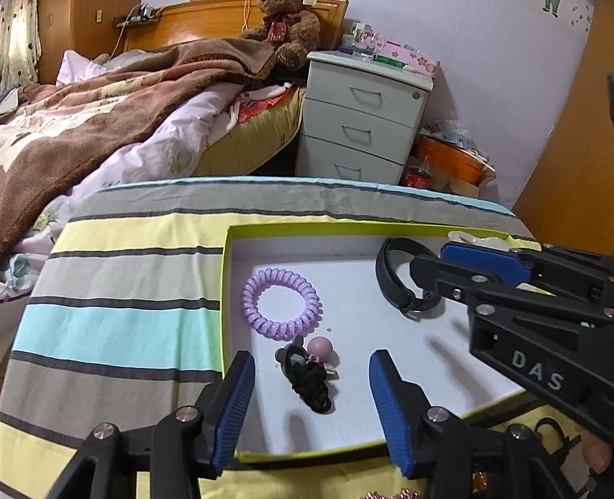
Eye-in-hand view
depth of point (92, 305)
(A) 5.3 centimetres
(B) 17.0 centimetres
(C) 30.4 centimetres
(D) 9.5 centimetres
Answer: B
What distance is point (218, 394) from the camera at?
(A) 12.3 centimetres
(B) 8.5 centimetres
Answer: B
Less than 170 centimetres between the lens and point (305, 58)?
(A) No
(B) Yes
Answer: B
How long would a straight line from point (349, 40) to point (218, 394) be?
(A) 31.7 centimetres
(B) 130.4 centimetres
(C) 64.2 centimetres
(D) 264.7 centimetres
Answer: B
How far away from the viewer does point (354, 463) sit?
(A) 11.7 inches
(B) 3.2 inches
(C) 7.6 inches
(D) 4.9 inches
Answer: D
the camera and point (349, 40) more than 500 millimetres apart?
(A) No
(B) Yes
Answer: B
